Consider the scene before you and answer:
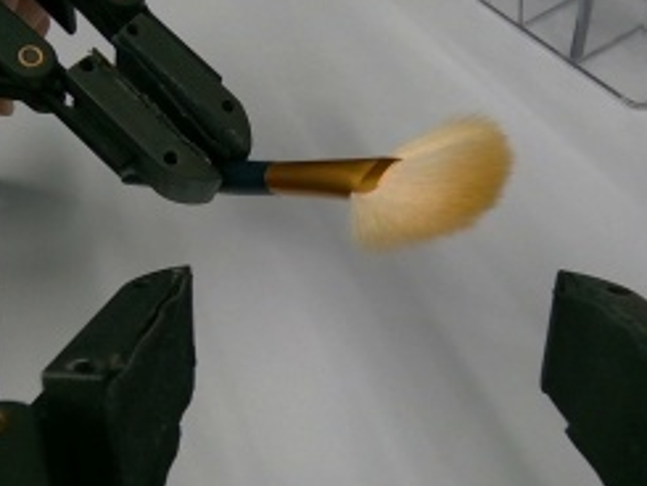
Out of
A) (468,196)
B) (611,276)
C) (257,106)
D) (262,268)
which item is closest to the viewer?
(468,196)

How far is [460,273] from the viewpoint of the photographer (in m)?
0.23

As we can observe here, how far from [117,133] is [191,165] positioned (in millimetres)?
18

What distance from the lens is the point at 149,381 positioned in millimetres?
75

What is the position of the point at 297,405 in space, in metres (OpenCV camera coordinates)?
(-0.010, 0.062, 0.217)

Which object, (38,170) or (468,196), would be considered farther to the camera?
(38,170)

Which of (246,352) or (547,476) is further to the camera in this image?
(246,352)

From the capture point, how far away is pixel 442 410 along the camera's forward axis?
20.2cm

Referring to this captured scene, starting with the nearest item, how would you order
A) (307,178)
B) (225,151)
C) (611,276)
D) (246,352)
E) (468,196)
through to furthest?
1. (468,196)
2. (307,178)
3. (225,151)
4. (611,276)
5. (246,352)

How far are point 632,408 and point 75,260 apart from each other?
0.28m

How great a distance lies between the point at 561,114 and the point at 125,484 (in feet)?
0.84

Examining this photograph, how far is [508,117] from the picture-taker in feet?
0.90

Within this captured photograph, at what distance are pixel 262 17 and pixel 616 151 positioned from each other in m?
0.24

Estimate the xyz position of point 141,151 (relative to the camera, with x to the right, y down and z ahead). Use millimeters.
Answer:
(-41, -20, 129)

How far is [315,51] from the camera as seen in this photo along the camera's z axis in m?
0.34

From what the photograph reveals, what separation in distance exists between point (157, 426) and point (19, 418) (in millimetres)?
20

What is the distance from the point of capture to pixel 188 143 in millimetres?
133

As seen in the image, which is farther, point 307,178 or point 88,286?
point 88,286

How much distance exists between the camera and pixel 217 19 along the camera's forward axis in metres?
0.39

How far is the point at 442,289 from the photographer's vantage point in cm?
23.0

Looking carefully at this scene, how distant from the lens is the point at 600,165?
24.6cm

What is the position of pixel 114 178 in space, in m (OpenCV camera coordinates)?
(-0.118, -0.036, 0.323)

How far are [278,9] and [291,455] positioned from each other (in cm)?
28.8
